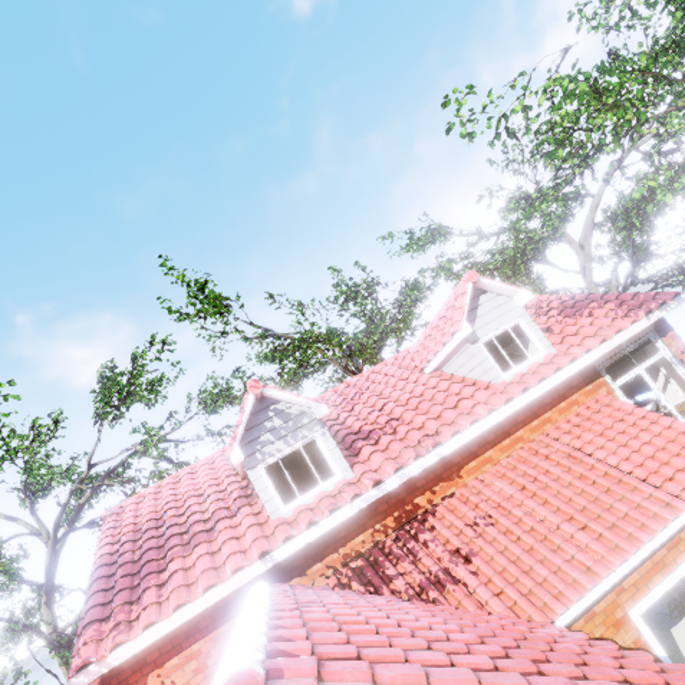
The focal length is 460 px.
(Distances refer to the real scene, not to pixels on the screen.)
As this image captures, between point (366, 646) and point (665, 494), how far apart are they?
22.7ft

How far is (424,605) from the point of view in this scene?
724 centimetres

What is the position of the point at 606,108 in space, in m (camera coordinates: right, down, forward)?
(4.49, -3.95, 8.14)

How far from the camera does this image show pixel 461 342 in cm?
1146

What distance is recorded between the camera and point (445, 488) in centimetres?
976

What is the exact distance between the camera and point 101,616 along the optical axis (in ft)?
26.9

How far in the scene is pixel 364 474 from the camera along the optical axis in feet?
30.7

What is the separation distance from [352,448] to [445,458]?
218 cm

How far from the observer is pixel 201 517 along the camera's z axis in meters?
10.3

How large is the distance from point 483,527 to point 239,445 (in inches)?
203

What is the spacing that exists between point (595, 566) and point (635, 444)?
3238 mm

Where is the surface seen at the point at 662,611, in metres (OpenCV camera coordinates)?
(7.65, 6.43, 10.65)

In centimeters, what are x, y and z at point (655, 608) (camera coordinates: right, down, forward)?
(766, 652, 1091)

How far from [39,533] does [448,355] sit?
791 inches

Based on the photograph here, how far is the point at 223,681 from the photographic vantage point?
2750 millimetres

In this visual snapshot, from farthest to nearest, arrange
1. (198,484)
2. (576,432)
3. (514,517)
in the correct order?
(198,484)
(576,432)
(514,517)

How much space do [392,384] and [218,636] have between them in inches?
310

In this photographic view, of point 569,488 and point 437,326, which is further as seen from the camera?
point 437,326

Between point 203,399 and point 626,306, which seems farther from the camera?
point 203,399

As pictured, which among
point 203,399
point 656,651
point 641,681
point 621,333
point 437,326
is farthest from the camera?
point 203,399

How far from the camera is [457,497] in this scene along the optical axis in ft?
31.8

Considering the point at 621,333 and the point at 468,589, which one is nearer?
the point at 468,589

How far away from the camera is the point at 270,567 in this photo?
8.66 meters
